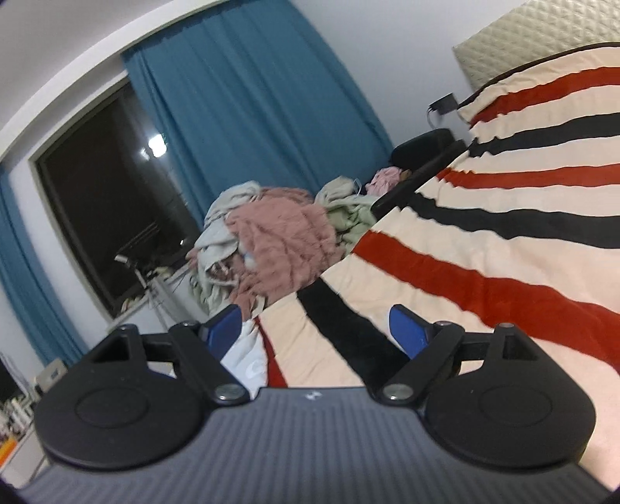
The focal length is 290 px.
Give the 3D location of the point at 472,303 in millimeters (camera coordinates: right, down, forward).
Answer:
(237, 95, 382)

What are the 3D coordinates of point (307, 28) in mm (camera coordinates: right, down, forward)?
(-63, -1632, 1777)

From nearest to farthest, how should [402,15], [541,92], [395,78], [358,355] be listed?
[358,355]
[541,92]
[402,15]
[395,78]

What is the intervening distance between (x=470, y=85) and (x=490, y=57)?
0.974 feet

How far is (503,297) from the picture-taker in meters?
0.343

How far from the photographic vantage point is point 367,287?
24.38 inches

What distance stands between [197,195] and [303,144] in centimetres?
76.4

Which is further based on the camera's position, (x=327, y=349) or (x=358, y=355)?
(x=327, y=349)

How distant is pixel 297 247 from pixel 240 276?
0.315 meters

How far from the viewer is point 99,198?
1609 millimetres

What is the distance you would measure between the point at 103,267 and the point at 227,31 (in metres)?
1.929

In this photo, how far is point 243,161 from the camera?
1742 millimetres

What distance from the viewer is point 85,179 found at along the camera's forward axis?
5.100 ft

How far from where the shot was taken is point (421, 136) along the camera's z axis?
1.605 m

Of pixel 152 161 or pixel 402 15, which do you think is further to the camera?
pixel 152 161

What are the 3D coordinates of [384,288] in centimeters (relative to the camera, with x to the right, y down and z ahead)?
(14.4, 9.9, 58.4)

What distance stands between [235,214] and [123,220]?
3.405 ft

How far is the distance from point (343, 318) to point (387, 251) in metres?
0.201

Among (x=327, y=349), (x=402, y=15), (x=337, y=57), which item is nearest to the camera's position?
(x=327, y=349)

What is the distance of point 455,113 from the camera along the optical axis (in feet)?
4.423

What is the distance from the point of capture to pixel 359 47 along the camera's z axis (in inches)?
63.01

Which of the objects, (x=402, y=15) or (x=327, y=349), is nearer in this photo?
(x=327, y=349)

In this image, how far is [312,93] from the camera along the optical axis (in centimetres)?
184.3
